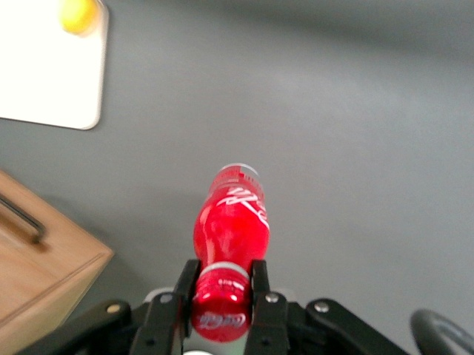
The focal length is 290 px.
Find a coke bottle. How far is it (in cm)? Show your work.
Pixel: (232, 230)
Edges: (196, 254), (265, 255)
Span in pixels = sqrt((265 - 196)**2 + (255 - 254)**2) = 69 px
True span ~ 3.7 cm
Distance from the camera = focal length * true span / span in pixels = 290 * 3.7 / 69 = 15.6 cm
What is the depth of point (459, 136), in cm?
55.0
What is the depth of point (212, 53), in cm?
54.7
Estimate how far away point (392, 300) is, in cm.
59.9
